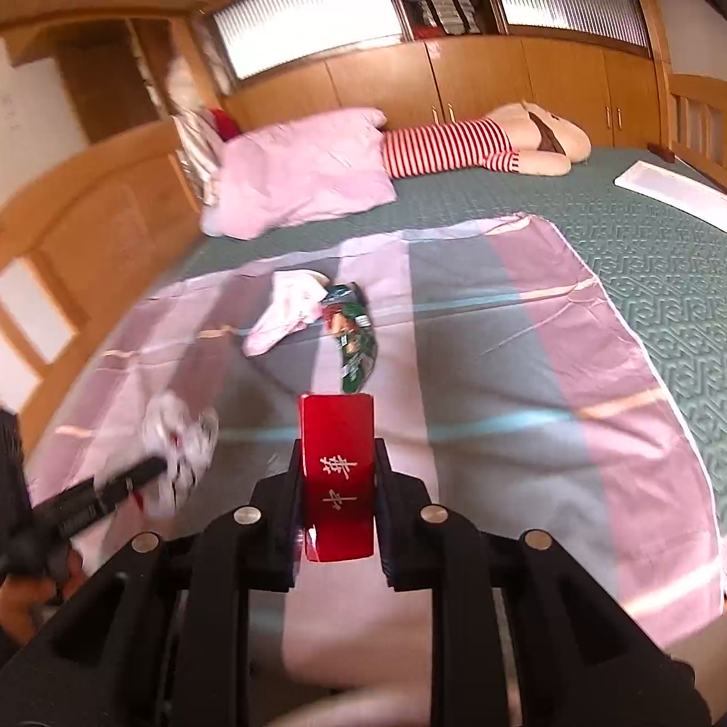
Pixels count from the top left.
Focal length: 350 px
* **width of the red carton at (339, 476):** 21 millimeters
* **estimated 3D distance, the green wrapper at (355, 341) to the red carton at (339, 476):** 325 millimeters
